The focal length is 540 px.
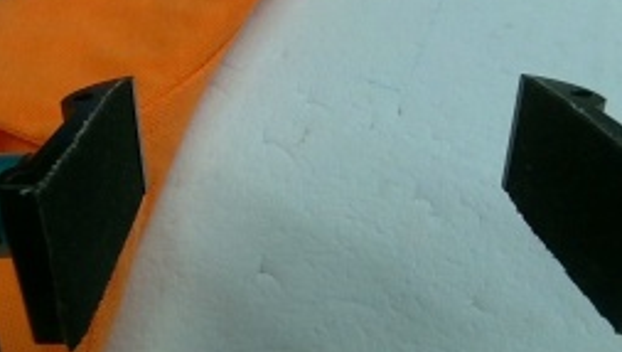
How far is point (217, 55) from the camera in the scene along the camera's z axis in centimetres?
16.8

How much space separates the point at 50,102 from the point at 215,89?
0.05 m

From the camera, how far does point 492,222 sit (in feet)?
0.49

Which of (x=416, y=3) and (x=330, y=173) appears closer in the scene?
(x=330, y=173)

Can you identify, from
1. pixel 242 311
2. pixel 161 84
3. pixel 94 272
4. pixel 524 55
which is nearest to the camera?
pixel 94 272

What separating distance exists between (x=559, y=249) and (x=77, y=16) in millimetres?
149

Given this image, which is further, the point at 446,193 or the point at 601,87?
the point at 601,87

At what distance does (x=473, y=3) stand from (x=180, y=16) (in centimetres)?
10.3

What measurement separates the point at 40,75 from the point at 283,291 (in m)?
0.09

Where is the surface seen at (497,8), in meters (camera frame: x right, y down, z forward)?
(0.066, -0.060, 0.190)

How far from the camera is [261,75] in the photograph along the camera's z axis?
169mm

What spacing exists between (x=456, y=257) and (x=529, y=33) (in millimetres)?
90

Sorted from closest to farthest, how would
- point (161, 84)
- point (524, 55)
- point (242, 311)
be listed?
point (242, 311), point (161, 84), point (524, 55)

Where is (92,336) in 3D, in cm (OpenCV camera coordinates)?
(-5.1, 3.7, 12.4)

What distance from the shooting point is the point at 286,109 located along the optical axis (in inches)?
6.43

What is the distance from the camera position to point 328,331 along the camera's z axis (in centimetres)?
13.2

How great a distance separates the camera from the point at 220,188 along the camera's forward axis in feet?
0.49

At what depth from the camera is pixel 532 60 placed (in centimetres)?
17.8

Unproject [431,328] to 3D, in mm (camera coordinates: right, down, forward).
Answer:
(29, 37, 134)

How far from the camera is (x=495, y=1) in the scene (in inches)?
7.54

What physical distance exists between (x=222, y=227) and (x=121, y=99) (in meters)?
0.06

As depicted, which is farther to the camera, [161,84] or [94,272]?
[161,84]

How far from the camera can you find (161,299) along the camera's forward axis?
133mm
